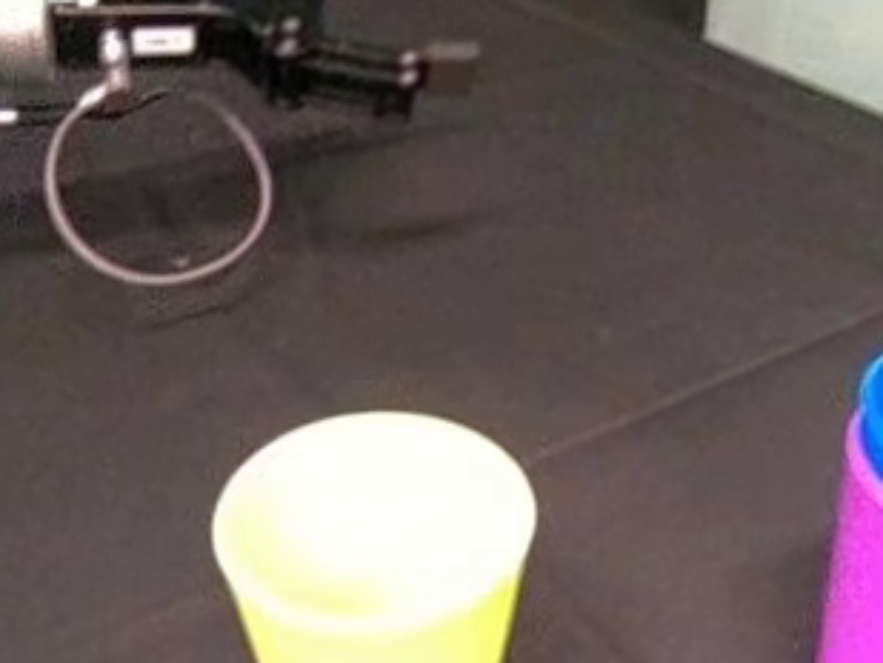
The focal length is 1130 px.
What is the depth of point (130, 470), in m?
0.368
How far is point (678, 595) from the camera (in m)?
0.318
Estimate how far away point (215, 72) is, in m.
0.625
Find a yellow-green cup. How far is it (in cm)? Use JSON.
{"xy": [372, 535], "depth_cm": 26.1}
